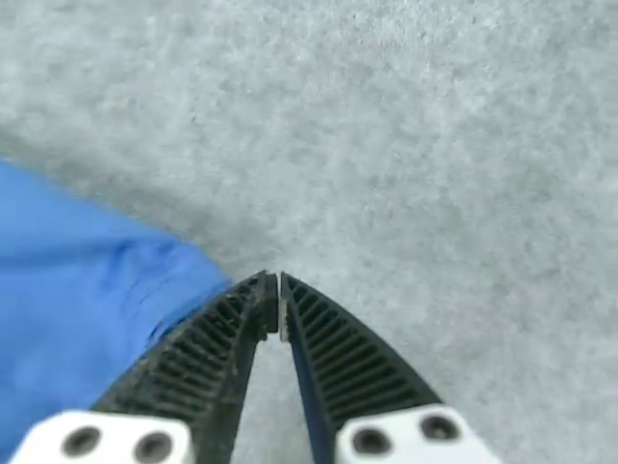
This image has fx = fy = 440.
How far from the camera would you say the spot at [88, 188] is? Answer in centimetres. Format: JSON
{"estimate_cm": 18.4}
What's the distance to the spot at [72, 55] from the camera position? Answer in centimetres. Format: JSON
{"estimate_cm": 17.3}
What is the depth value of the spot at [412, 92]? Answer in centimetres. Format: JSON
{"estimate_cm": 19.8}
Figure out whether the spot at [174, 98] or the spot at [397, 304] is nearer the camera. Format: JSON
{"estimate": "spot at [174, 98]"}
